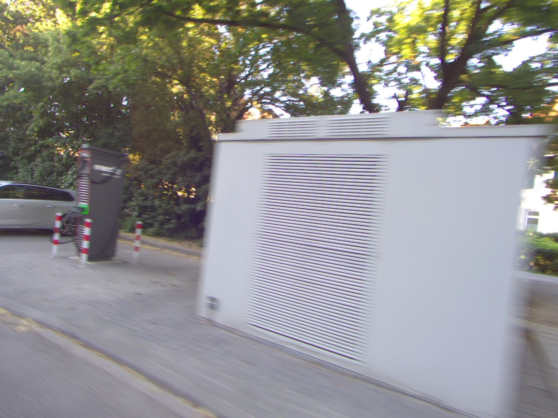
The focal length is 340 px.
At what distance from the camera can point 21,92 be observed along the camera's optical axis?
11.6 m

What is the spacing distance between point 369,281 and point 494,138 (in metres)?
1.59

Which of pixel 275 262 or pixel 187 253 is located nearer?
pixel 275 262

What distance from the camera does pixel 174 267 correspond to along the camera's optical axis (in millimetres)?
7783

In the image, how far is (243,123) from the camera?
4.22 metres

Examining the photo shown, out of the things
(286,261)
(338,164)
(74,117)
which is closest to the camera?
(338,164)

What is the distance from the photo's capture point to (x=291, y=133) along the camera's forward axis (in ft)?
12.7

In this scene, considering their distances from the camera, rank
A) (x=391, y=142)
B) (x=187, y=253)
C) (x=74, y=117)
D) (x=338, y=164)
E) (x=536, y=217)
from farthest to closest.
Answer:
(x=74, y=117)
(x=187, y=253)
(x=338, y=164)
(x=391, y=142)
(x=536, y=217)

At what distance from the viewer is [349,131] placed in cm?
355

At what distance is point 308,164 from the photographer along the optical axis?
374 cm

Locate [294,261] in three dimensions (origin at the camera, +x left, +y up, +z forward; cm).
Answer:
(-17, -55, 375)

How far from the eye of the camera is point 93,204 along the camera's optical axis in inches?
277

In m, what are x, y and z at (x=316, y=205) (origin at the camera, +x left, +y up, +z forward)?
(-0.40, 0.03, 3.68)

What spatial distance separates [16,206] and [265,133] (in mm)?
8652

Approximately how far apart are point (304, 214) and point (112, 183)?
17.5ft

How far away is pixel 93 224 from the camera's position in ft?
23.0

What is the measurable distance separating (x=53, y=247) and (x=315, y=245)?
7.79 m

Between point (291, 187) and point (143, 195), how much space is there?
996 centimetres

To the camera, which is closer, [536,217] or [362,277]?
[536,217]

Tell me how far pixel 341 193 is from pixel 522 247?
61.3 inches

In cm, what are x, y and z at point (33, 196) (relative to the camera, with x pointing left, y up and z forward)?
(701, 34, 961)

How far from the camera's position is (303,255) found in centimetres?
372
